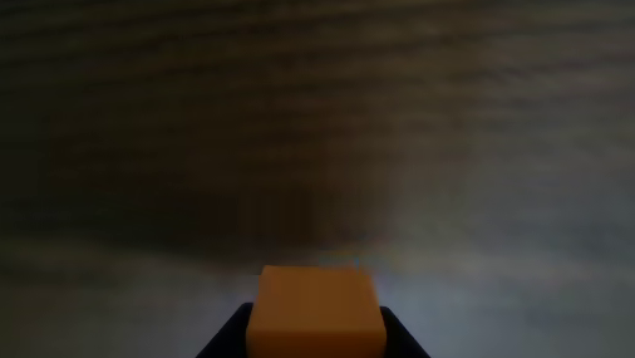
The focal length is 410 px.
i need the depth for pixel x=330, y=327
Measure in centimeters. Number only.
7.5

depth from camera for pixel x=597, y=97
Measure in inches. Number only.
4.8

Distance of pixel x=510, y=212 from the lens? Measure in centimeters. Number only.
13.0

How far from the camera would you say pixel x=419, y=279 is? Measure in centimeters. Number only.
13.5

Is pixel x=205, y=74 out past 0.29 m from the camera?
no

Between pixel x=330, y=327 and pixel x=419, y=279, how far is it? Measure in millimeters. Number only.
67

